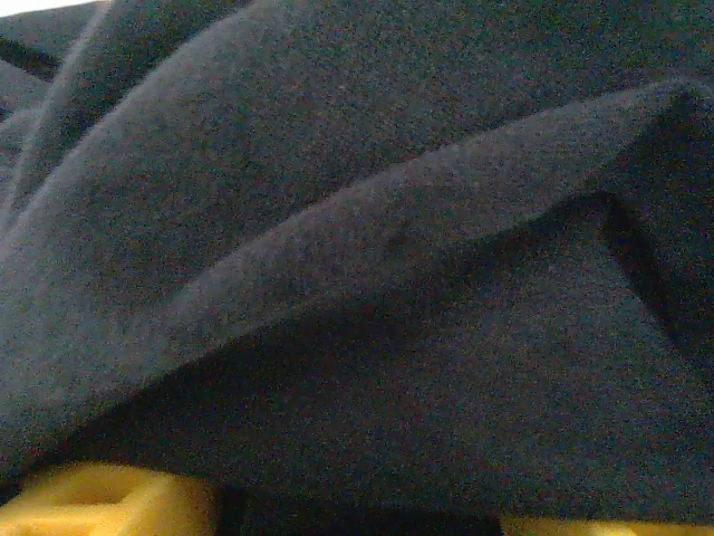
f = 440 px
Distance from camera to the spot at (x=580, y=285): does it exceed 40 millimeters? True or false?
true
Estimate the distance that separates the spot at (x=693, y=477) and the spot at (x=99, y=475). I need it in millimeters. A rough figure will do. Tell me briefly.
The distance of the spot at (x=693, y=477) from the spot at (x=99, y=475) is about 89 millimeters.
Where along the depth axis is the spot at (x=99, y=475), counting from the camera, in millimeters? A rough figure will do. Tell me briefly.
The spot at (x=99, y=475) appears at a camera distance of 69 millimeters.
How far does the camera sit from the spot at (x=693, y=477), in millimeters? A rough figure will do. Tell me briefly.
In this image, the depth of the spot at (x=693, y=477) is roughly 62 millimeters.
